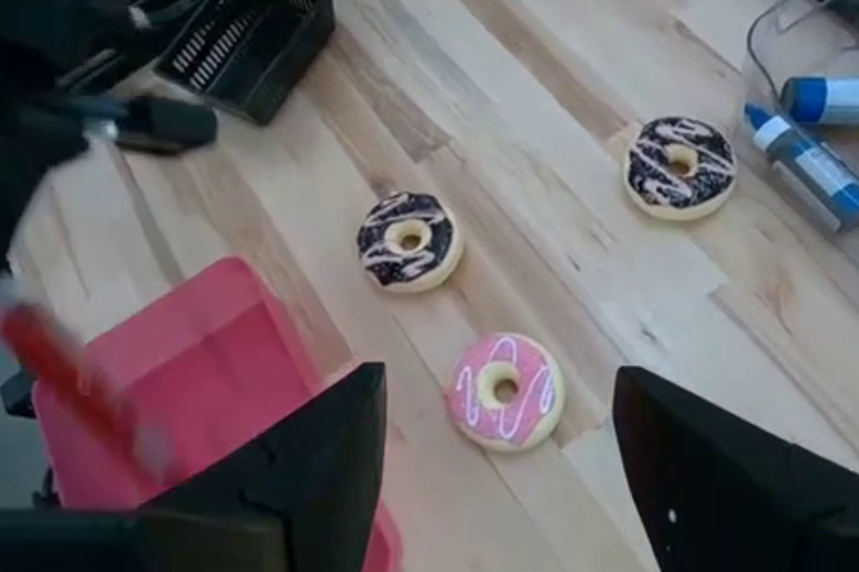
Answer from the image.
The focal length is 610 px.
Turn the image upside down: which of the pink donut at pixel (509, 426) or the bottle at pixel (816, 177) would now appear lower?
the bottle

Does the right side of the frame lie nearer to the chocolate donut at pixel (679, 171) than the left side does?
yes

